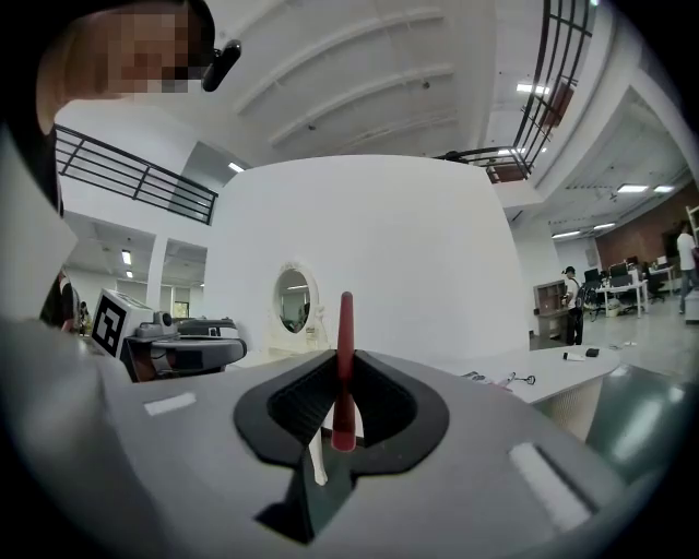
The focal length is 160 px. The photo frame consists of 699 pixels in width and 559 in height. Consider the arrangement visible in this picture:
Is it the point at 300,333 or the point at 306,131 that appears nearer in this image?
the point at 300,333

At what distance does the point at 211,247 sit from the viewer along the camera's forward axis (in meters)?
2.479

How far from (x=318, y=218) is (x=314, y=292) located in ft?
2.173

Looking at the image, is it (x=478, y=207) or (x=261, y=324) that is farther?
(x=261, y=324)

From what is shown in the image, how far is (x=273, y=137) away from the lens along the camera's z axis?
13.625ft

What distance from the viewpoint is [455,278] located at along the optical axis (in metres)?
0.924

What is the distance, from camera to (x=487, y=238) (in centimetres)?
86.7

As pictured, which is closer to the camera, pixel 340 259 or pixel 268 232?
pixel 340 259

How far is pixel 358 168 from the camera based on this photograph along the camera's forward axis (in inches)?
52.71

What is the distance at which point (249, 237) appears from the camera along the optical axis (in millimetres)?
1892

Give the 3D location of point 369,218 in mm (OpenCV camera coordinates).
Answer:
(155, -443, 1226)

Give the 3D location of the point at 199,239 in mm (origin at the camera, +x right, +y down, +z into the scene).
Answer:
(-2892, -709, 2492)

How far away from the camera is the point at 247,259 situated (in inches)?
72.36

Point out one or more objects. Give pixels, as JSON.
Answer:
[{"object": "red stick", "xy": [345, 316]}]

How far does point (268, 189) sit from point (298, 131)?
4076mm

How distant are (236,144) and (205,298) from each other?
14.671 feet

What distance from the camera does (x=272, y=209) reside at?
1767 mm

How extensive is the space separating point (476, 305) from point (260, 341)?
1.910m
